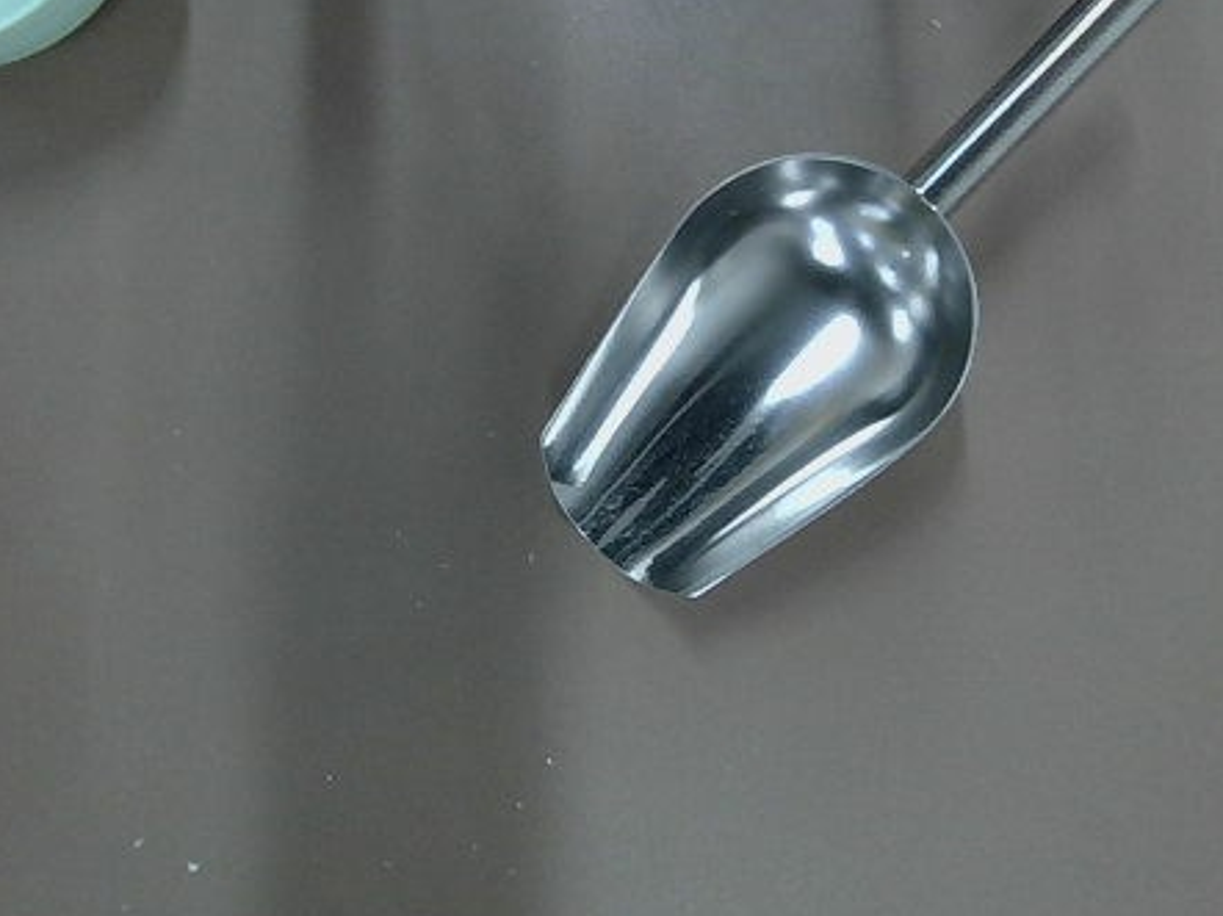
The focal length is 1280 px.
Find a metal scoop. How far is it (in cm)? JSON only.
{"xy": [792, 341], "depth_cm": 39.3}
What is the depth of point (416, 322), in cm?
42.5
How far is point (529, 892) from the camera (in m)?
0.40
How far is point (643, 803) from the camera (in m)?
0.40
